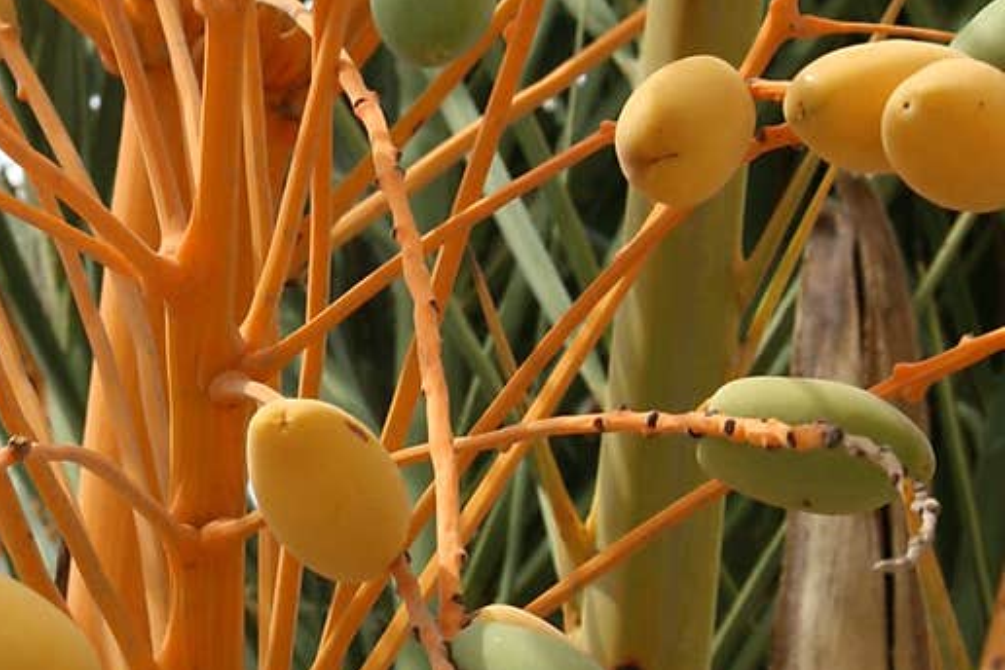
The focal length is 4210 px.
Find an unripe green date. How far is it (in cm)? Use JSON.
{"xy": [811, 462], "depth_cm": 57.6}
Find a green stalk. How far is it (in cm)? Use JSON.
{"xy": [670, 365], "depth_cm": 76.4}
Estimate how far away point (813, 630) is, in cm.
78.5
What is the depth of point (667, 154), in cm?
61.8
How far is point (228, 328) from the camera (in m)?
0.685
